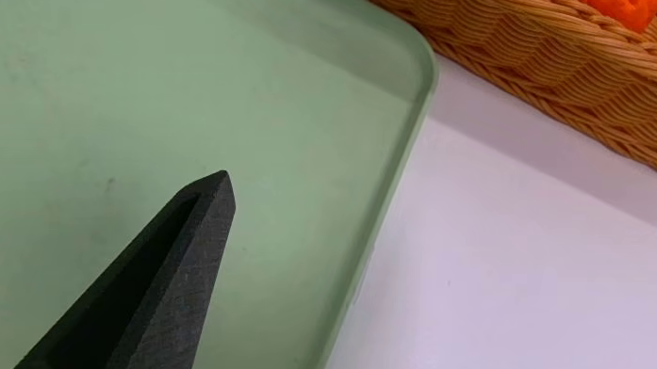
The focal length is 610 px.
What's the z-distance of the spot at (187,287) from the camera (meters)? Somewhere near 0.096 meters.
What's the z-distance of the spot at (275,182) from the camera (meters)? Somewhere near 0.281 meters.
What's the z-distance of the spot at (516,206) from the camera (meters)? Somewhere near 0.306 meters.
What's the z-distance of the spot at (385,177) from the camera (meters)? Somewhere near 0.295 meters.
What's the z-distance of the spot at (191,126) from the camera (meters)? Somewhere near 0.285 meters.
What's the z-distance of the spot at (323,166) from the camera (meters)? Somewhere near 0.290 meters.
